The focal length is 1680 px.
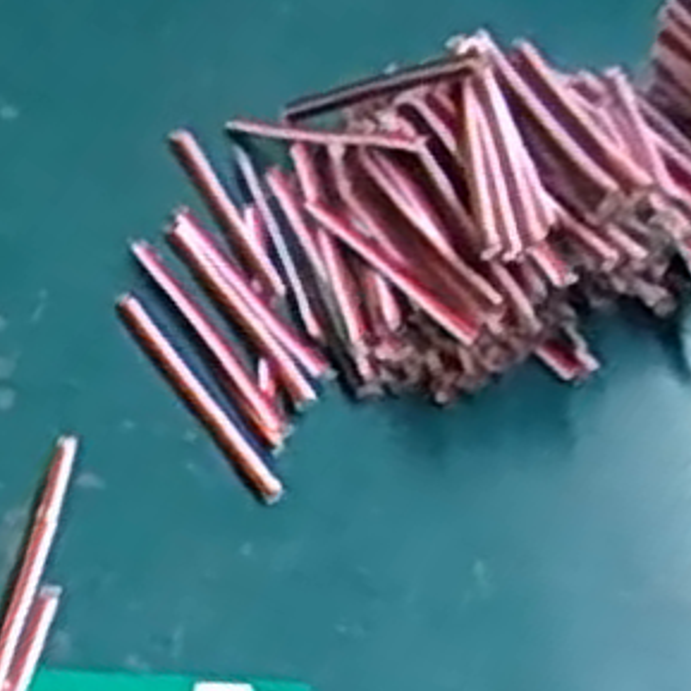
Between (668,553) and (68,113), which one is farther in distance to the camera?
(68,113)

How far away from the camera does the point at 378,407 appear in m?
0.261

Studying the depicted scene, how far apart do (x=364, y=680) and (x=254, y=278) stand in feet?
0.261

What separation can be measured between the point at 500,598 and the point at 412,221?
2.58 inches

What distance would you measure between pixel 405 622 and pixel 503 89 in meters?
0.093

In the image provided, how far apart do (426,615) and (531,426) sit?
0.042m

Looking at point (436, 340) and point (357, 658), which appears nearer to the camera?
point (357, 658)

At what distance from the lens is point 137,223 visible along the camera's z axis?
286 mm

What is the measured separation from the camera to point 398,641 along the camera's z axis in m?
0.230

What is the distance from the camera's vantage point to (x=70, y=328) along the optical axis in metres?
0.269

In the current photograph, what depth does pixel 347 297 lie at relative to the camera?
0.880ft

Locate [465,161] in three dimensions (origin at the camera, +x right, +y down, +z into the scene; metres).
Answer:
(0.019, -0.029, 0.270)

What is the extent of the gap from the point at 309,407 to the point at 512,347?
32 mm

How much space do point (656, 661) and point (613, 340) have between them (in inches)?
2.36

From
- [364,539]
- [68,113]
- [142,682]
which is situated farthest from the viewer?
[68,113]

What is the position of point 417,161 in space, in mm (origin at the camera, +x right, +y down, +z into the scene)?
(12, -30, 274)

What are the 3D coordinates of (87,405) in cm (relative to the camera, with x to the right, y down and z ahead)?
(-4.0, 0.9, 25.7)

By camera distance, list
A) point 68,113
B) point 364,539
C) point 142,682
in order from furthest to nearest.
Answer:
1. point 68,113
2. point 364,539
3. point 142,682

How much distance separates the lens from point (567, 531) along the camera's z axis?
246 millimetres

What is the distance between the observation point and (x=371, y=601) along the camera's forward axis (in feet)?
0.769

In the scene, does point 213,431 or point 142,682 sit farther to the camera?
point 213,431

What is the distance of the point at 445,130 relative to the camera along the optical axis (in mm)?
273

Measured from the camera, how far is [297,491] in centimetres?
24.7
